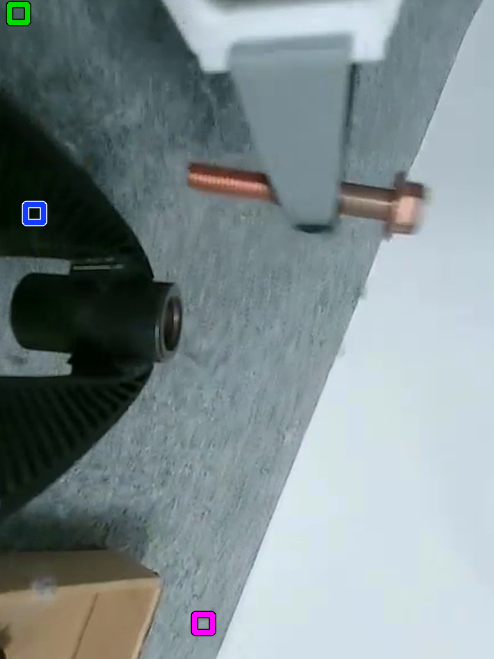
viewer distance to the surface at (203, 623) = 39.2 centimetres.
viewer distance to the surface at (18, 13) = 19.7 centimetres.
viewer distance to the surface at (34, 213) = 8.6 centimetres.
